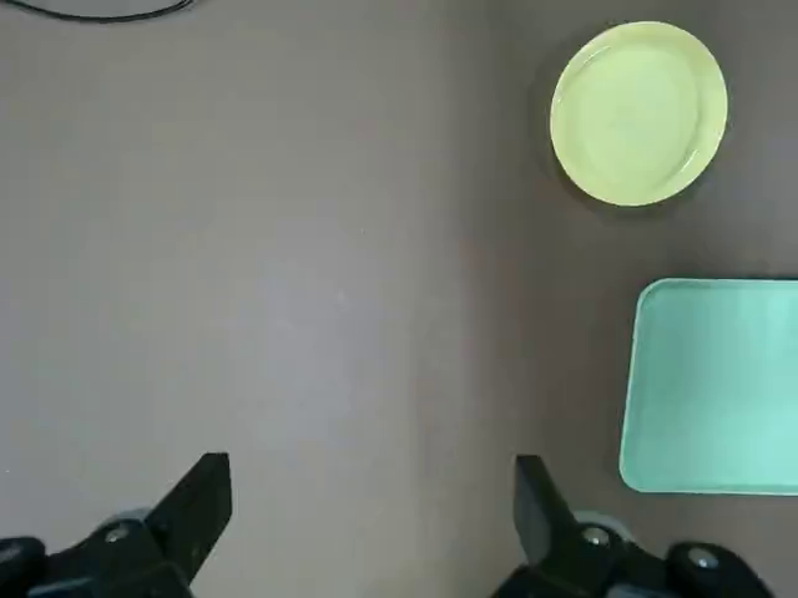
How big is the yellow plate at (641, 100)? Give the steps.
Real size ≈ 18.5 cm
Edges: (572, 179), (704, 47)
Size in the image = √((704 − 572)² + (179 − 47)²) = 187 px
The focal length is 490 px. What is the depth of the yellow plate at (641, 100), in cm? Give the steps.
Depth = focal length × real size ÷ size in the image = 490 × 18.5 ÷ 187 = 48.5 cm
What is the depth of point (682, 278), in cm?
55.5
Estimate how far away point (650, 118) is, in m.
0.521
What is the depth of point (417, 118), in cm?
53.0
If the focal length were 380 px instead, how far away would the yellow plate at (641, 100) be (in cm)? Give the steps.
Depth = focal length × real size ÷ size in the image = 380 × 18.5 ÷ 187 = 37.6 cm
